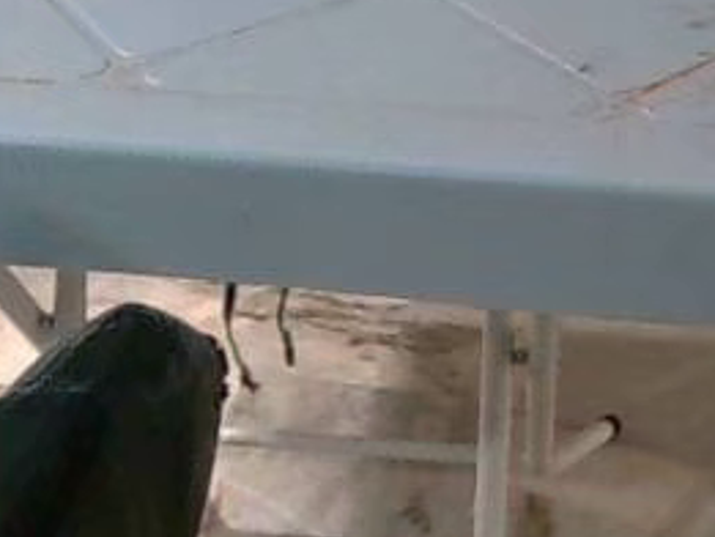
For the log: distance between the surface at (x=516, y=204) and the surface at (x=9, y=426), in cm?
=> 20.8 centimetres
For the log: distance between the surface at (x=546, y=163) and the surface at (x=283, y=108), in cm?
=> 7.1 centimetres
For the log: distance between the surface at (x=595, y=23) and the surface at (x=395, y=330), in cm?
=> 106.6 centimetres
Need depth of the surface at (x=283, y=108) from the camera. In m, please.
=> 0.293 metres
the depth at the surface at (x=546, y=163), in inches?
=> 10.5 inches
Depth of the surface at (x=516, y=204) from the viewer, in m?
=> 0.271 metres
